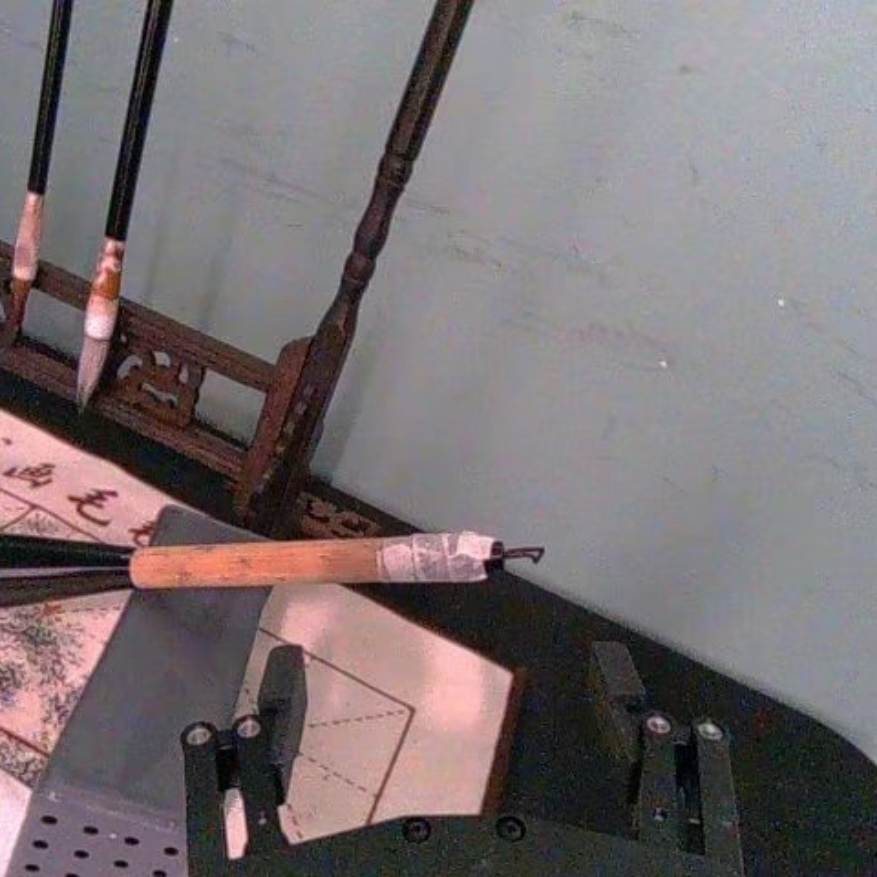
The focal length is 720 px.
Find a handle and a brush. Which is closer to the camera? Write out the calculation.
Handle: pixel (426, 556), depth ~ 20.8 cm
Brush: pixel (101, 315), depth ~ 30.9 cm
Compare the depths: 20.8 < 30.9
Closer: handle
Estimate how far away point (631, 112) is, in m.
0.346
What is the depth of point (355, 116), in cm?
38.2
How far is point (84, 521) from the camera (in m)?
0.346
